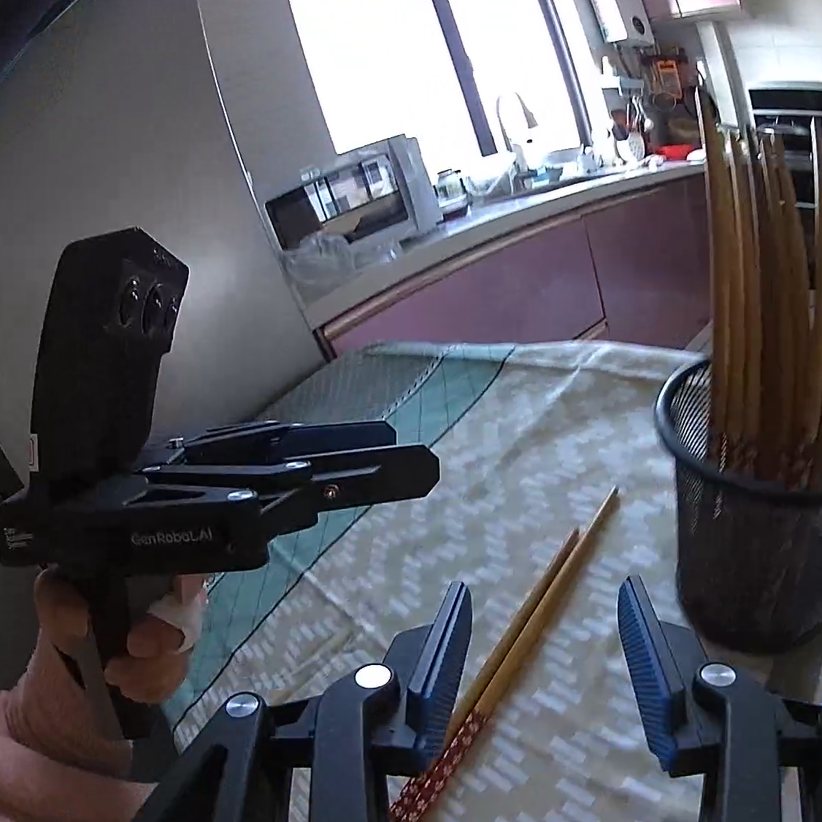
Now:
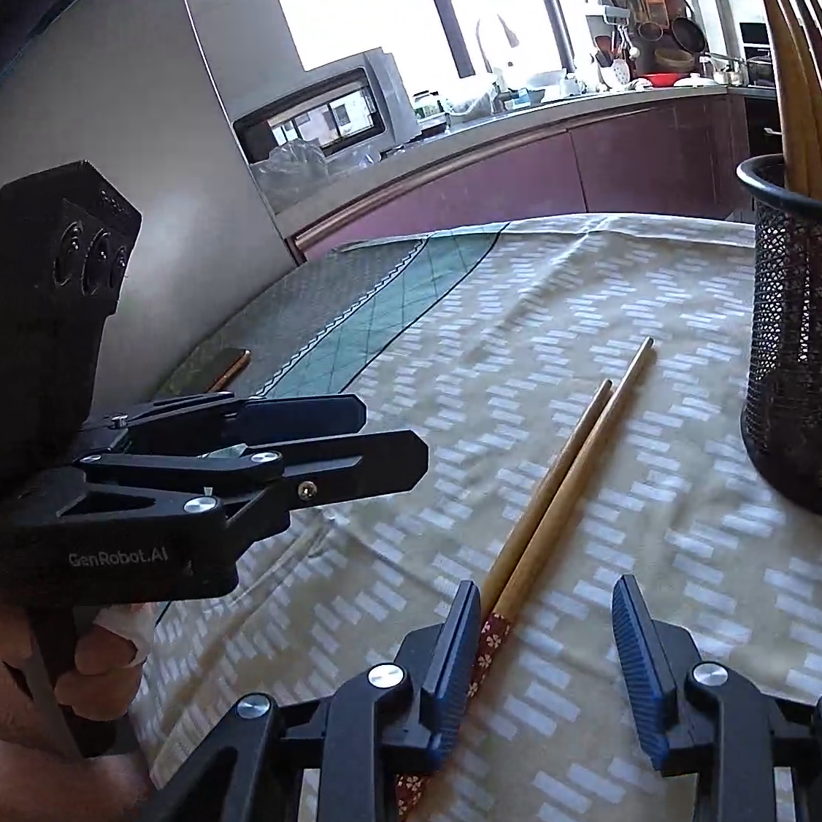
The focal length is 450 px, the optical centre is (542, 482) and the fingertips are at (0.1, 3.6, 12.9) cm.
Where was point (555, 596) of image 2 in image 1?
[520, 699]
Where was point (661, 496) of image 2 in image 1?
[602, 630]
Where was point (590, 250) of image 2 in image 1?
[579, 387]
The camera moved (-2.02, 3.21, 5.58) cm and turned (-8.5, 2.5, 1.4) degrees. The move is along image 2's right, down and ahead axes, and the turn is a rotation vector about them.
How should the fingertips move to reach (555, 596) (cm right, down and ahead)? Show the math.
In image 1: (520, 699)
Lens distortion: large, but it has little effect on this depth
With the camera's turn undone = (520, 699) rotated by (8.5, -2.5, -1.4) degrees = (506, 623)
Shift in x = 506 - 555 = -49 px
Pixels from centre = 506 - 542 = -36 px
Depth = (focal length * move right - pixels from centre * move ahead) / shift = (450 * (-2.02) - (-36) * 5.58) / (-49) = (-909 - (-200.88)) / (-49) = -708.12 / (-49) = 14.5 cm
Right of the camera = (x - centre x) * depth / focal length = (555 - 542) * 14.5 / 450 = 0.4 cm
Down from the camera = (y - centre y) * depth / focal length = (596 - 482) * 14.5 / 450 = 3.7 cm
From the fingertips = (right, down, depth) - fingertips = (0.4, 3.7, 14.5) - (0.1, 3.6, 12.9) = (0.3, 0.1, 1.6) cm
Is that point where the fingertips would close? maybe
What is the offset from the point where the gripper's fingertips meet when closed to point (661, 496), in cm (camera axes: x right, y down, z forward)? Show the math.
In image 1: (602, 630)
Lens distortion: small
With the camera's turn undone = (602, 630) rotated by (8.5, -2.5, -1.4) degrees = (583, 557)
Shift in x = 583 - 661 = -78 px
Pixels from centre = 583 - 542 = 41 px
Depth = (focal length * move right - pixels from centre * move ahead) / shift = (450 * (-2.02) - 41 * 5.58) / (-78) = (-909 - 228.78) / (-78) = -1137.78 / (-78) = 14.6 cm
Right of the camera = (x - centre x) * depth / focal length = (661 - 542) * 14.6 / 450 = 3.9 cm
Down from the camera = (y - centre y) * depth / focal length = (496 - 482) * 14.6 / 450 = 0.5 cm
From the fingertips = (right, down, depth) - fingertips = (3.9, 0.5, 14.6) - (0.1, 3.6, 12.9) = (3.8, -3.1, 1.7) cm
Is that point where the fingertips would close? no
